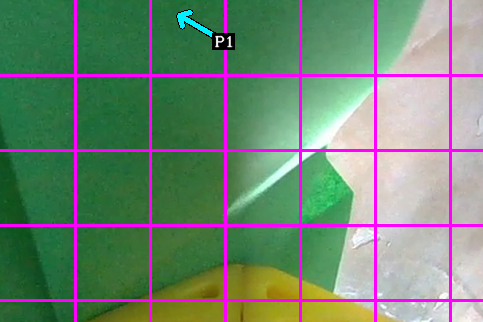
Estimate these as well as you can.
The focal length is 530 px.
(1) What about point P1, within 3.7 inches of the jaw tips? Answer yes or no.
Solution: Yes
